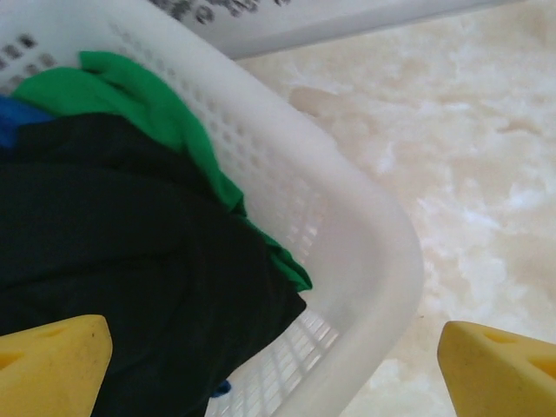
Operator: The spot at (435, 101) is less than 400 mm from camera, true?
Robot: yes
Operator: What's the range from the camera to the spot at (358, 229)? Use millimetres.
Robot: around 133 mm
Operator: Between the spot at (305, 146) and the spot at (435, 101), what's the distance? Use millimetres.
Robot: around 171 mm
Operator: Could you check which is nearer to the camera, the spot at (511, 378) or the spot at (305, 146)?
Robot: the spot at (511, 378)
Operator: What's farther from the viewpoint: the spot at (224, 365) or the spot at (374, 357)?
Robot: the spot at (224, 365)
